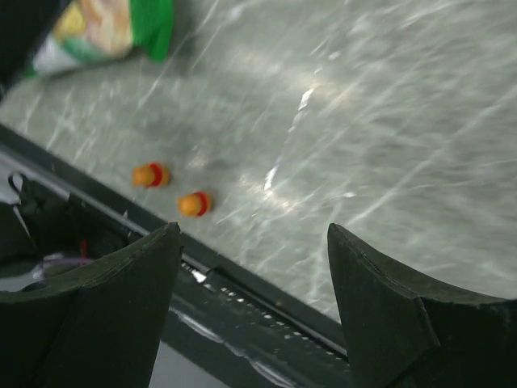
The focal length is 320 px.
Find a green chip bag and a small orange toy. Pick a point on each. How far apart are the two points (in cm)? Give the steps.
Green chip bag: at (95, 31), depth ≈ 31.8 cm
Small orange toy: at (195, 205), depth ≈ 35.0 cm
Offset in the image plane ≈ 20.1 cm
Depth offset = 35.0 - 31.8 = 3.2 cm
Straight-line distance = √(offset in the image plane² + depth offset²) = √(20.1² + 3.2²) = 20.4 cm
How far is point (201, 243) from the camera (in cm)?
40.0
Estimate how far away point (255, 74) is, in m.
0.349
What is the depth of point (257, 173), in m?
0.362
